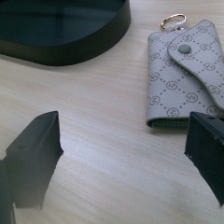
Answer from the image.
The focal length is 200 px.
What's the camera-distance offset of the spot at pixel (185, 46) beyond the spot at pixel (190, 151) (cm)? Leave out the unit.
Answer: 7.3
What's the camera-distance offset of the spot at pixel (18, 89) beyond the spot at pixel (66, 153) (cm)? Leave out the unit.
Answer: 5.5
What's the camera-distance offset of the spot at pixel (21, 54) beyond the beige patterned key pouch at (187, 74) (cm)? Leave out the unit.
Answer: 8.1
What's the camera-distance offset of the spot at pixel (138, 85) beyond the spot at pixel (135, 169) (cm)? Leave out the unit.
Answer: 4.4
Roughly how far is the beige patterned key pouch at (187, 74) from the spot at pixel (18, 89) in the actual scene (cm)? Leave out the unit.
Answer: 17.7
